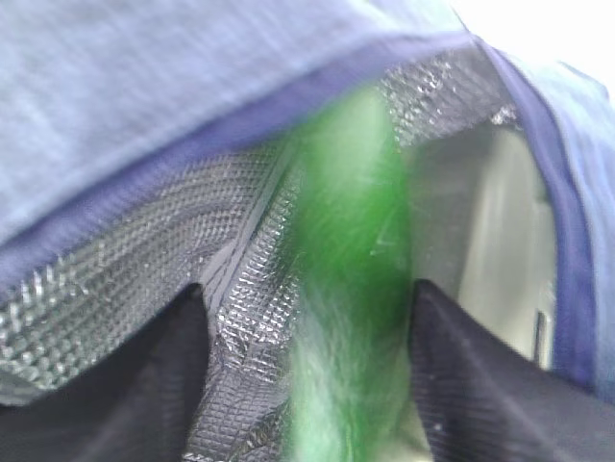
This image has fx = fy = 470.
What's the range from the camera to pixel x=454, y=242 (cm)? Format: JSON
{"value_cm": 15.7}
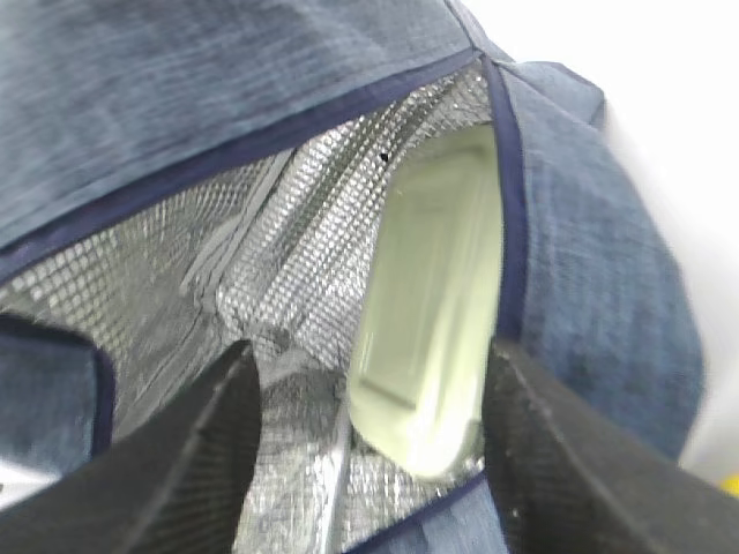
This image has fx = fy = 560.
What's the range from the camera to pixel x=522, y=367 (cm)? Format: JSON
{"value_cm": 10.2}
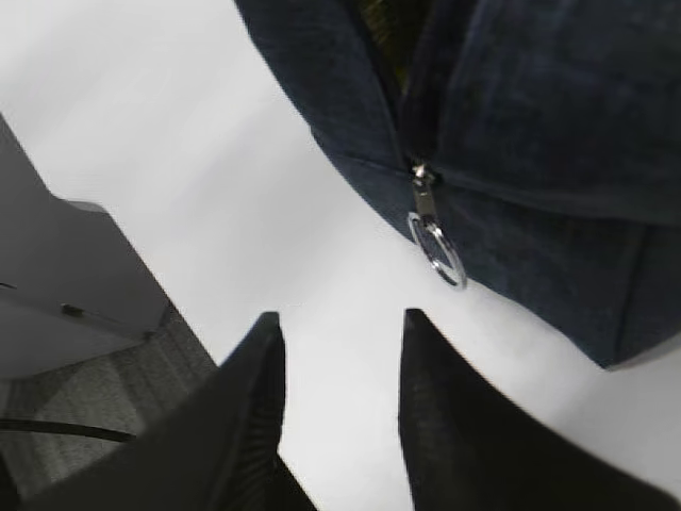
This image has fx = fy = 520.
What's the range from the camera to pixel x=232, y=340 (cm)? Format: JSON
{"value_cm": 25.5}
